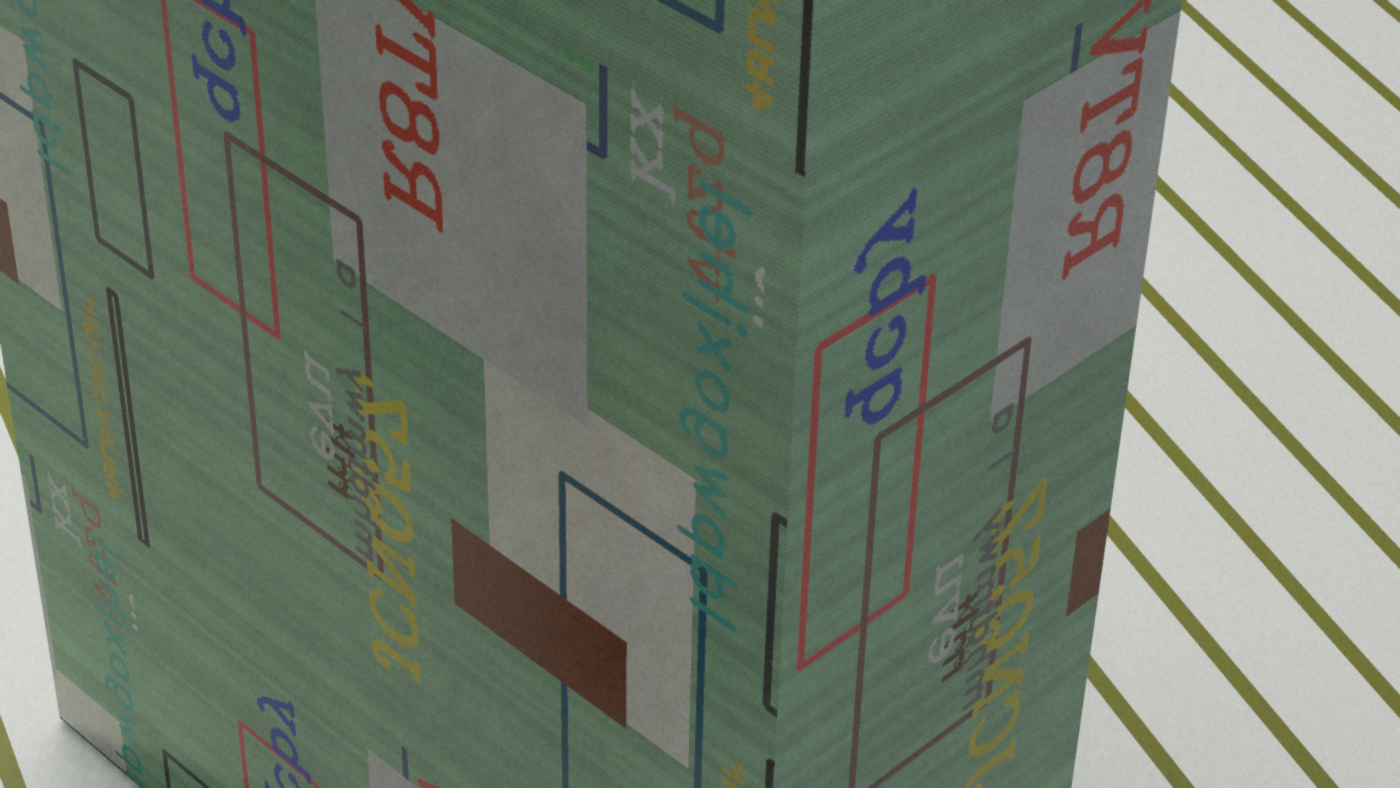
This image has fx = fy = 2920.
Which has the lower depth value, the spot at pixel 1344,423 or the spot at pixel 234,65?
=> spot at pixel 234,65
How far are the spot at pixel 645,313 and the spot at pixel 552,189 from each other? Report lengths in mm. A rough figure will do. Number only.
=> 16
Give me the range from the camera to the spot at pixel 552,189. Report lengths in mm. A rough figure will do. Number only.
=> 306
distance the spot at pixel 209,193 and the spot at pixel 1344,423
Report lengths in mm. A rough figure will do. Number only.
=> 255
Give me the depth of the spot at pixel 645,313. Report lengths in mm. A rough figure will do. Number only.
=> 304
